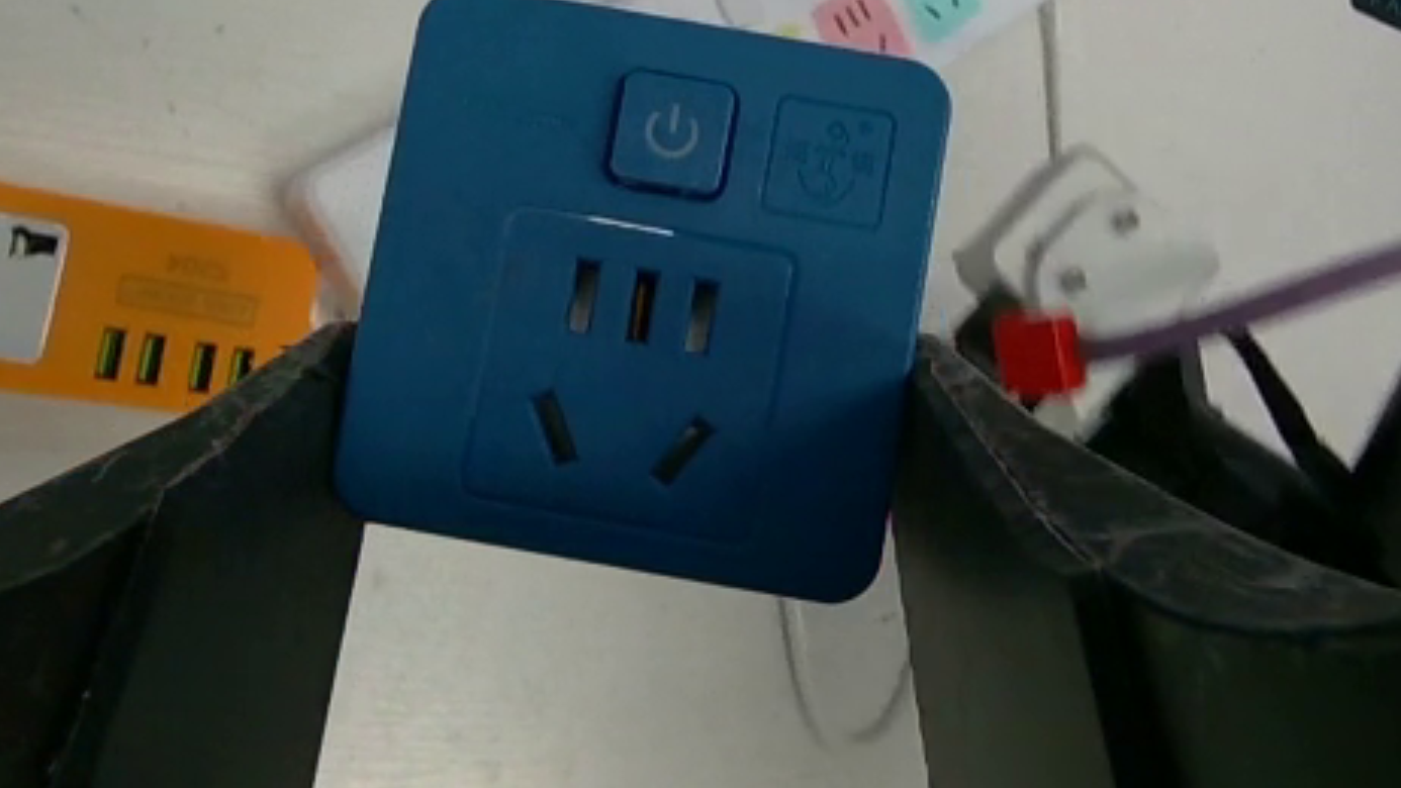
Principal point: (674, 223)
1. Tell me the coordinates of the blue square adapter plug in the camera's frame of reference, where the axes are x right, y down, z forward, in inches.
(-0.1, 0.4, 5.0)
